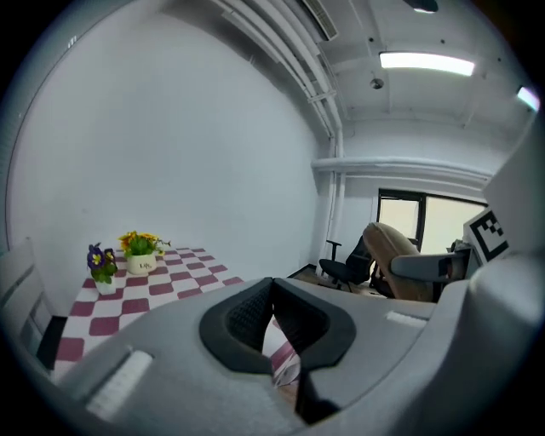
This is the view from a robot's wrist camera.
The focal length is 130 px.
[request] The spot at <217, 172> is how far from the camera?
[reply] About 0.849 meters.
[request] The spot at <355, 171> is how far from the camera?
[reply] About 1.847 meters.
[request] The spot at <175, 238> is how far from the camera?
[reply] About 0.678 meters.
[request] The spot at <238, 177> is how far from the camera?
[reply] About 0.993 meters.
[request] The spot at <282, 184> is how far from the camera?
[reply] About 1.472 meters.
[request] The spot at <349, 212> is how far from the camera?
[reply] About 2.072 meters.
